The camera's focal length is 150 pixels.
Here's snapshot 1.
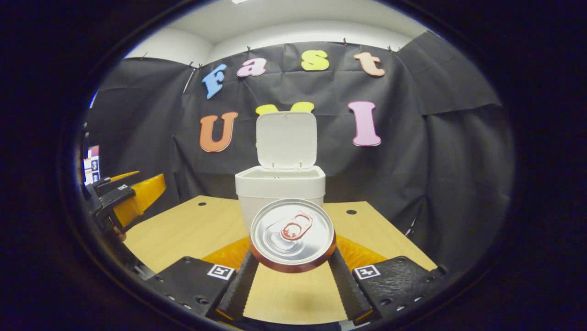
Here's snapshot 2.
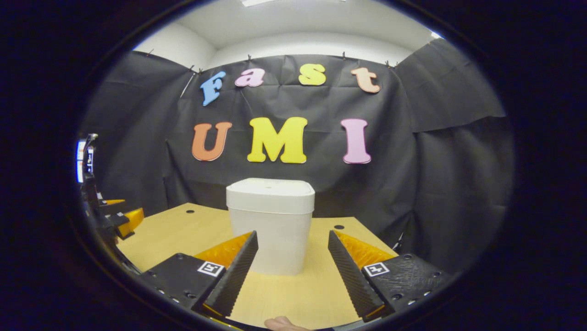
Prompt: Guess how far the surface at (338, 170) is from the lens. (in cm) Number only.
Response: 49.9

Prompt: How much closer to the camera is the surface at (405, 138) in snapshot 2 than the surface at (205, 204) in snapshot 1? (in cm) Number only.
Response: 20.7

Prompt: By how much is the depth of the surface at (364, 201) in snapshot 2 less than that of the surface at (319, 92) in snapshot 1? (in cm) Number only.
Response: 24.4

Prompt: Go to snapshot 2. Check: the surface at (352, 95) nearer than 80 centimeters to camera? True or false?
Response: True.

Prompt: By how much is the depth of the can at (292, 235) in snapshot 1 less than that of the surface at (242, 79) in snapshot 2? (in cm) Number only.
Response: 42.9

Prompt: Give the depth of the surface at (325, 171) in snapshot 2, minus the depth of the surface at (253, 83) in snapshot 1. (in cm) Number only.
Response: -26.8

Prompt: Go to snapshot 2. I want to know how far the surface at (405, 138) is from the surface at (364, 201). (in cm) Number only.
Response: 34.0

